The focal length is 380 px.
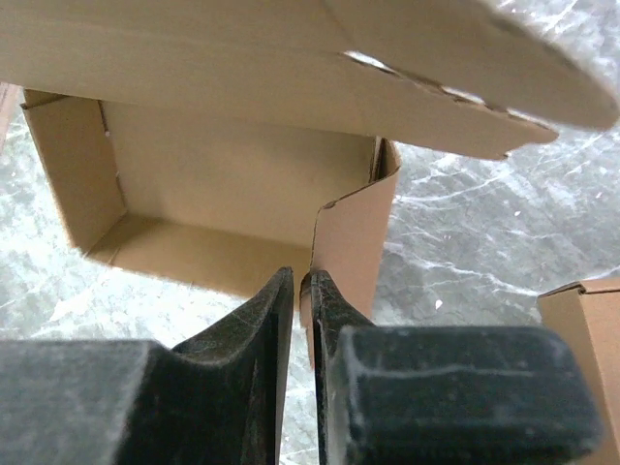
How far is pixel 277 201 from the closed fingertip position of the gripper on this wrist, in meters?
0.10

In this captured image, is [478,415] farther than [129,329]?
No

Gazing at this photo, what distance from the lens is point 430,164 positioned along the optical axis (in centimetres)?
26.0

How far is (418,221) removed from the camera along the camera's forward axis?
0.824ft

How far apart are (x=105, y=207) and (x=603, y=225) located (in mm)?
316

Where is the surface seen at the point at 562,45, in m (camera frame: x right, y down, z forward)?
(0.170, -0.128, 0.261)

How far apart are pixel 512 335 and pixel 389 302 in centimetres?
21.2

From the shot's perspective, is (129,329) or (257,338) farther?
(129,329)

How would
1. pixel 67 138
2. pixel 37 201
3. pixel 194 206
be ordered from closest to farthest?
pixel 67 138 < pixel 194 206 < pixel 37 201

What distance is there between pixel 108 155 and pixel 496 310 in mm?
263

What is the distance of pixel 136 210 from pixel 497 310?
9.82 inches

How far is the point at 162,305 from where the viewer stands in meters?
0.28

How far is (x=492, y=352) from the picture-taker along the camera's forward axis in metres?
0.03

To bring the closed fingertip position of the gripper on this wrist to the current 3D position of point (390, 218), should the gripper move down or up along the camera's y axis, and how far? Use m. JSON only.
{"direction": "up", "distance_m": 0.024}

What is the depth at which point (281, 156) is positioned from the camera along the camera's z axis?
0.727ft

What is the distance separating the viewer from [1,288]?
1.041 feet

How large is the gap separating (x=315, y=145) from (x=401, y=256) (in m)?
0.09

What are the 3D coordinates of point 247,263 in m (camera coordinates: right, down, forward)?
(-0.045, 0.022, 0.245)

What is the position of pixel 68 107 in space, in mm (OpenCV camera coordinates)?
(-142, -70, 214)

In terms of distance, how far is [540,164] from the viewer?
0.24 metres

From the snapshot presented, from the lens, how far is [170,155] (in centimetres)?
24.1

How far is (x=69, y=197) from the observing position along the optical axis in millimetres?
229

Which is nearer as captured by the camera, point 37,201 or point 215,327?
point 215,327

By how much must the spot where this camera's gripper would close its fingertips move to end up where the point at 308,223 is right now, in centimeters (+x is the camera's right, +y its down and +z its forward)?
(-0.2, -2.1, 9.1)

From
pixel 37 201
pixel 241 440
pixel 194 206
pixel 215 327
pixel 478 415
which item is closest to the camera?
pixel 478 415

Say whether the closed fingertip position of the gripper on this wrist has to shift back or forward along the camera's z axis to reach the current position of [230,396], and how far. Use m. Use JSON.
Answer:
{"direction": "back", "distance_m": 0.100}

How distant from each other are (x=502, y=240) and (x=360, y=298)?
0.325 ft
